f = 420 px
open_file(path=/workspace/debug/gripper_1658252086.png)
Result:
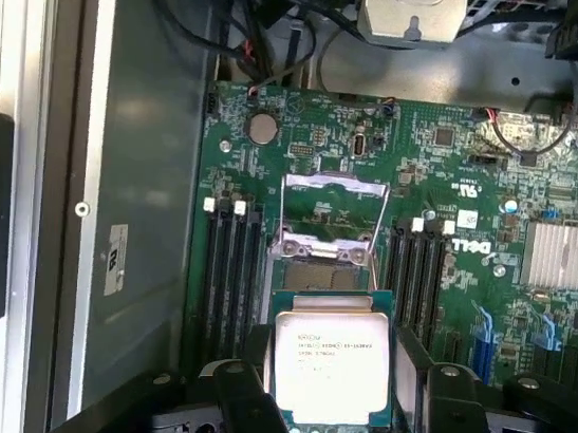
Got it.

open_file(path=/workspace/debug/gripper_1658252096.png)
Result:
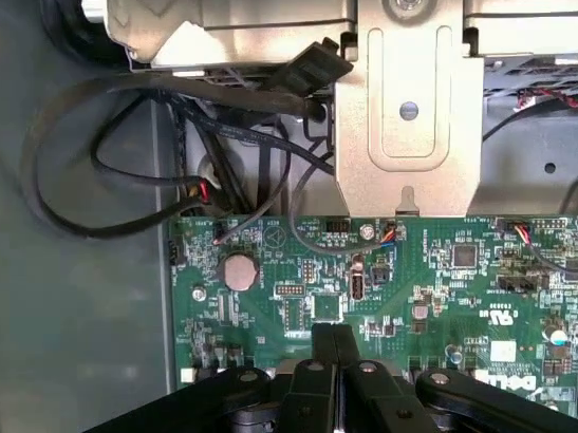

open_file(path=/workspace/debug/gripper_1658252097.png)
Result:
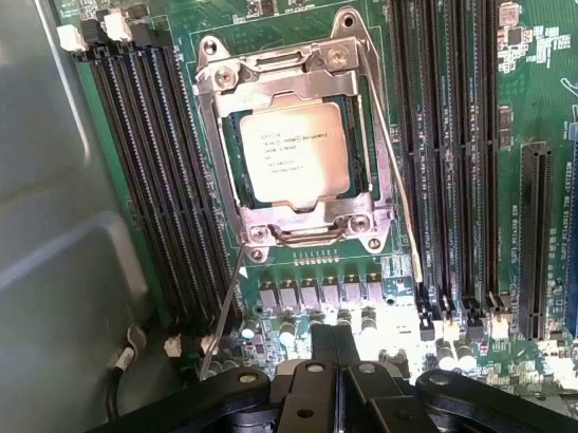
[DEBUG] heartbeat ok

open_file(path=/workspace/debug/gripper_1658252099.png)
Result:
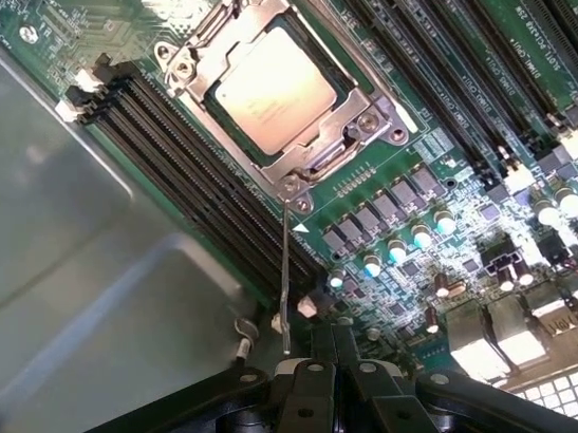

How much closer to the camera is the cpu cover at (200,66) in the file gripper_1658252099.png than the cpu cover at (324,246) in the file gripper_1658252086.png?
3.8 in
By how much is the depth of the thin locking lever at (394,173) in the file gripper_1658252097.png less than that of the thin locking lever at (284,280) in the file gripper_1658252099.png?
1.6 in
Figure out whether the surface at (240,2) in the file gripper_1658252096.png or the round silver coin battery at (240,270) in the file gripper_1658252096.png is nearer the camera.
the surface at (240,2) in the file gripper_1658252096.png
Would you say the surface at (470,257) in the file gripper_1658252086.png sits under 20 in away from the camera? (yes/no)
yes
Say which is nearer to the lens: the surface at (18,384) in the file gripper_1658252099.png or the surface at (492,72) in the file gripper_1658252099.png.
the surface at (18,384) in the file gripper_1658252099.png
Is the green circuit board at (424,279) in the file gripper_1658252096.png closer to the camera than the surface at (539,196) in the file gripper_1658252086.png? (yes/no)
yes
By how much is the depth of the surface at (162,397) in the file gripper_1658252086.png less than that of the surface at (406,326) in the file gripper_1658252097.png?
4.2 in
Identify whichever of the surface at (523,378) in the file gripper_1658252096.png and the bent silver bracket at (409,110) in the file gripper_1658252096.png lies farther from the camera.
the surface at (523,378) in the file gripper_1658252096.png
